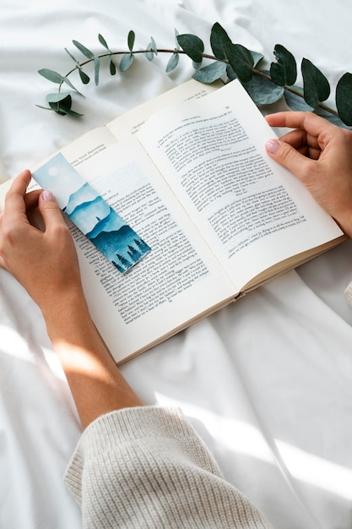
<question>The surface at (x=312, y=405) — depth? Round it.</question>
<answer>0.82 metres</answer>
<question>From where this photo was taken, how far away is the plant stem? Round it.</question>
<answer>0.97 metres</answer>
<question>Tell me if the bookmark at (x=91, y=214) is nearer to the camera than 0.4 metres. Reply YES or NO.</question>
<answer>NO</answer>
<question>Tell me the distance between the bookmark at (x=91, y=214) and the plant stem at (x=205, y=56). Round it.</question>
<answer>0.23 metres</answer>
